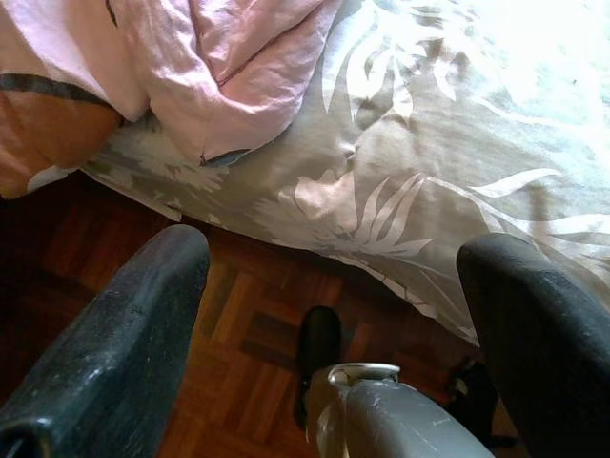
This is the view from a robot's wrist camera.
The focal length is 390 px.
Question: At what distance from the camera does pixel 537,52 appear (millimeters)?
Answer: 236 mm.

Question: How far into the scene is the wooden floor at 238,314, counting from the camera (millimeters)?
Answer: 655 mm.

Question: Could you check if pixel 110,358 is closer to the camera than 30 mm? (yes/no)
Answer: No.

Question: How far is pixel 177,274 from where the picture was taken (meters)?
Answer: 0.076 m.

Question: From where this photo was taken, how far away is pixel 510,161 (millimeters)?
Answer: 229 mm.

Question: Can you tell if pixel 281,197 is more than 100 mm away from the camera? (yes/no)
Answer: Yes.

